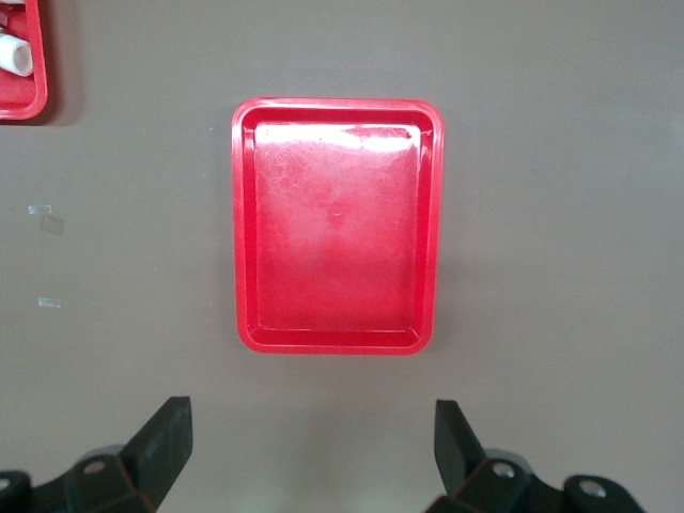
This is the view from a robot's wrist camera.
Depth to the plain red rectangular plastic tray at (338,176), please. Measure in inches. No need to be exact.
22 inches.

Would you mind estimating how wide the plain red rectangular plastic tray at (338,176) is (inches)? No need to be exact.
10 inches.

